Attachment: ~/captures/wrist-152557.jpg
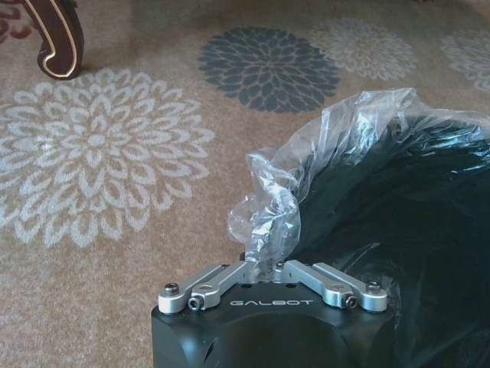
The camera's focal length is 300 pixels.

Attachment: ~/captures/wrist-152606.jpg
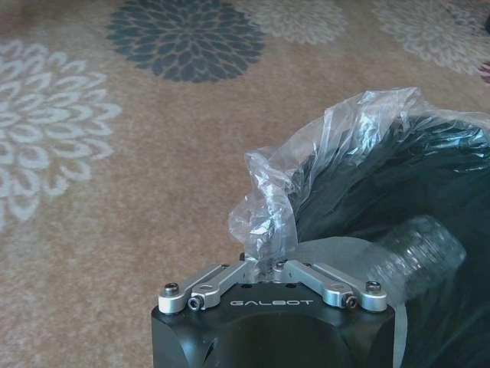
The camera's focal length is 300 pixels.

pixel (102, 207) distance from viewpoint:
0.466m
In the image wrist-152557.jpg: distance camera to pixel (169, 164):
0.576m
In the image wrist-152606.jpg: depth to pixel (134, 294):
0.410m
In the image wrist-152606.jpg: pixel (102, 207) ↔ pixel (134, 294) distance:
0.146m
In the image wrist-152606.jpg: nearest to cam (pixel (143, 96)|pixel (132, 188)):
pixel (132, 188)
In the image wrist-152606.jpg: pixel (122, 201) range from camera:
0.477m
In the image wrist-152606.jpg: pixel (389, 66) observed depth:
0.808m
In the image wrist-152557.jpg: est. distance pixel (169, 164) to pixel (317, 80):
0.466m
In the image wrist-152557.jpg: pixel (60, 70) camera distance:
0.652m
